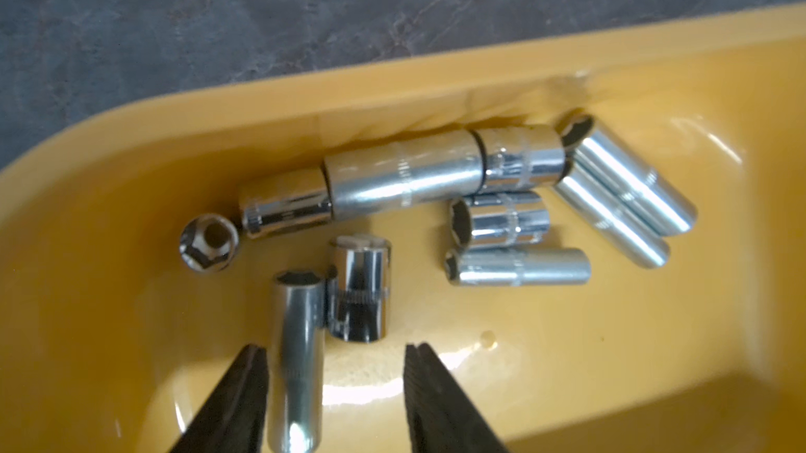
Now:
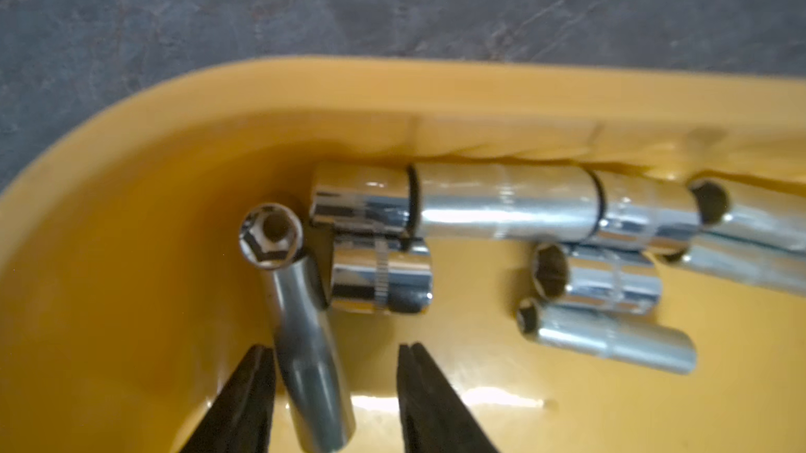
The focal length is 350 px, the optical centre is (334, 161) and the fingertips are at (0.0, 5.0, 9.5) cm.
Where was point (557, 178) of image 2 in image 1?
[446, 144]
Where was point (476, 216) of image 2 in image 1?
[382, 192]
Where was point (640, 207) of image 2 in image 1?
[515, 153]
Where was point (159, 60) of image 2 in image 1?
[83, 66]
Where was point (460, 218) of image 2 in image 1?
[369, 197]
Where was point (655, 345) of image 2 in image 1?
[556, 265]
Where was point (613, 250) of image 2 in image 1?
[507, 193]
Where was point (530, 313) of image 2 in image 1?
[452, 262]
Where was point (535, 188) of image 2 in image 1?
[428, 158]
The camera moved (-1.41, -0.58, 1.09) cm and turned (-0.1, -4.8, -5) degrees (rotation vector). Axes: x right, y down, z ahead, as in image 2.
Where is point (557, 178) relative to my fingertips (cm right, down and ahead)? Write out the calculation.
Match in image 1: (446, 144)
Lens distortion: small
With the camera's turn undone = (446, 144) rotated by (0.1, 4.8, 5) degrees = (480, 154)
Parallax in x = 480 - 557 = -77 px
Pixels from centre = 480 - 334 = 146 px
Depth = (focal length * move right - pixels from centre * move ahead) / parallax = (350 * (-1.41) - 146 * 1.09) / (-77) = (-493.5 - 159.14) / (-77) = -652.64 / (-77) = 8.5 cm
Right of the camera = (x - centre x) * depth / focal length = (557 - 334) * 8.5 / 350 = 5.4 cm
Down from the camera = (y - centre y) * depth / focal length = (178 - 161) * 8.5 / 350 = 0.4 cm
From the fingertips = (right, down, depth) - fingertips = (5.4, 0.4, 8.5) - (0.0, 5.0, 9.5) = (5.4, -4.6, -1.0) cm
Between the fingers? no
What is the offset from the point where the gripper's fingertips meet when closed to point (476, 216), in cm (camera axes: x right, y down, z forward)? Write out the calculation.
Match in image 1: (382, 192)
Lens distortion: small
With the camera's turn undone = (382, 192) rotated by (0.1, 4.8, 5) degrees = (409, 197)
Parallax in x = 409 - 476 = -67 px
Pixels from centre = 409 - 334 = 75 px
Depth = (focal length * move right - pixels from centre * move ahead) / parallax = (350 * (-1.41) - 75 * 1.09) / (-67) = (-493.5 - 81.75) / (-67) = -575.25 / (-67) = 8.6 cm
Right of the camera = (x - centre x) * depth / focal length = (476 - 334) * 8.6 / 350 = 3.5 cm
Down from the camera = (y - centre y) * depth / focal length = (216 - 161) * 8.6 / 350 = 1.4 cm
From the fingertips = (right, down, depth) - fingertips = (3.5, 1.4, 8.6) - (0.0, 5.0, 9.5) = (3.5, -3.6, -0.9) cm
Between the fingers? no
